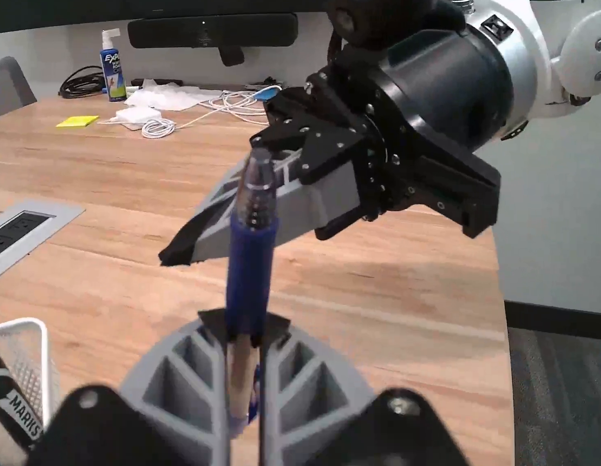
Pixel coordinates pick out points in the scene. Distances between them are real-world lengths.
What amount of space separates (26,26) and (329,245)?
1252 millimetres

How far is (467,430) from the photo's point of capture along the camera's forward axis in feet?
0.890

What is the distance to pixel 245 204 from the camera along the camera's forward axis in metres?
0.087

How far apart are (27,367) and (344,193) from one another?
19.3 centimetres

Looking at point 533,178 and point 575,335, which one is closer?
point 533,178

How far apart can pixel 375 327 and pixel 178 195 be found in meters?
0.335

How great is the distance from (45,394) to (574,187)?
1303 millimetres

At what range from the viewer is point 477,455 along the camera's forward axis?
25.5 cm

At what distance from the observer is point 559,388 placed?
1.167m

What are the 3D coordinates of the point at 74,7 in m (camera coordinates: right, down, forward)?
(-0.634, -0.646, 0.985)

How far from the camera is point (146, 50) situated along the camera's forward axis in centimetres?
115.3

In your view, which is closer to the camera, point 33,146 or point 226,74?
point 33,146

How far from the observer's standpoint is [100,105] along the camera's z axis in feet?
3.250

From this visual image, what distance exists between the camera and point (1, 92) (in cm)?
98.3

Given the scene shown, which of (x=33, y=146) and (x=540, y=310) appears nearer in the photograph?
(x=33, y=146)

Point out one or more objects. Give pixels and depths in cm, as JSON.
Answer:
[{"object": "pen", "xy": [248, 259], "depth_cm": 9.3}]

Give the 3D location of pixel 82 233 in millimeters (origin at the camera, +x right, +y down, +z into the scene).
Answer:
(-267, 3, 458)

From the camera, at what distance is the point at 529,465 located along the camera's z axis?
968 millimetres
